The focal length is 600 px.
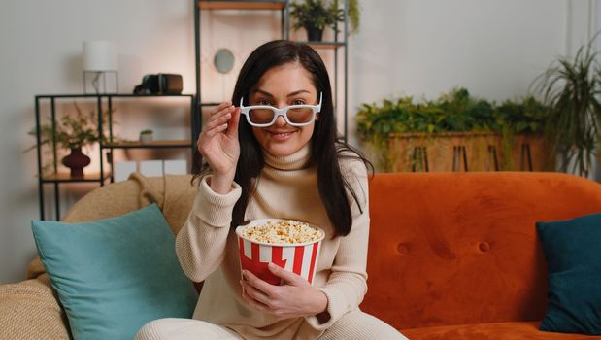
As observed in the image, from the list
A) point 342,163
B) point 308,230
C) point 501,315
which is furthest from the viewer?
point 501,315

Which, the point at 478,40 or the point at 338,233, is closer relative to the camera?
the point at 338,233

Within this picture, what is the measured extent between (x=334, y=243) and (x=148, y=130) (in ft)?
8.07

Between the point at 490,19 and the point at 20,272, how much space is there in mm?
3560

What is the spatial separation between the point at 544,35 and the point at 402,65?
3.40 ft

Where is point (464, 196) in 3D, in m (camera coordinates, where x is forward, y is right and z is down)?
(1.96, 0.54, 0.09)

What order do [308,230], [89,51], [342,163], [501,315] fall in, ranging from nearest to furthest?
[308,230] → [342,163] → [501,315] → [89,51]

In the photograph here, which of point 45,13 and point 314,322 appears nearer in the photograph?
point 314,322

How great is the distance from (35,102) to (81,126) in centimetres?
31

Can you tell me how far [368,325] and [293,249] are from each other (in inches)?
13.1

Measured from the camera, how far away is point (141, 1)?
3.80 m

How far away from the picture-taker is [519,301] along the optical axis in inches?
75.6

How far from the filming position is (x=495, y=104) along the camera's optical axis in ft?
13.4

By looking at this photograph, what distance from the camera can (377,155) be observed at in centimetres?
380

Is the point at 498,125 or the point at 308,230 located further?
the point at 498,125

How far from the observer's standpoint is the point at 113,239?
1.69 metres

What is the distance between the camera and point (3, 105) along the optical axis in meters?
3.75

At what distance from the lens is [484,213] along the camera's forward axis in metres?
1.95

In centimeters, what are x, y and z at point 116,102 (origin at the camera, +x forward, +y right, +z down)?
(388, -119, -44)

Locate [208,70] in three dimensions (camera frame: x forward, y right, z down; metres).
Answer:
(3.94, -0.61, -0.66)

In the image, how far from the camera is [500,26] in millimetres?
4133

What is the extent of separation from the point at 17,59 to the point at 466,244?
10.0ft

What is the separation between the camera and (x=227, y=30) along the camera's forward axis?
12.8ft
